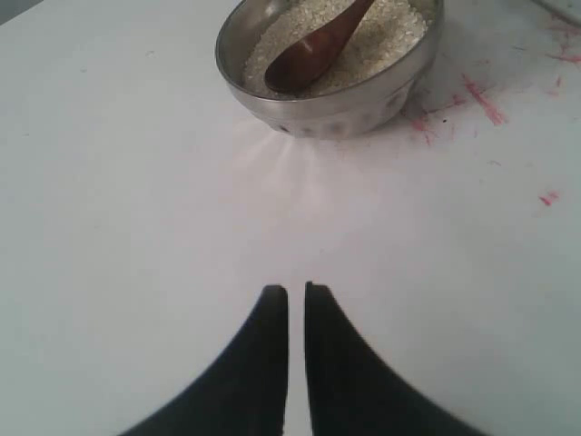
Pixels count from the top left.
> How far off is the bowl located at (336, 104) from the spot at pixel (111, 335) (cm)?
Around 23 cm.
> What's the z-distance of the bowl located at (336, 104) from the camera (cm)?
Roughly 30 cm from the viewpoint.
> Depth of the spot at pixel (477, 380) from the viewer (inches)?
Approximately 10 in.
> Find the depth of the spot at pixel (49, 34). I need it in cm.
Maybe 66 cm.
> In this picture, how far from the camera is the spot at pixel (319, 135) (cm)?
34 cm, roughly.
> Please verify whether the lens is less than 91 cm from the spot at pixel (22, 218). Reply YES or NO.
YES
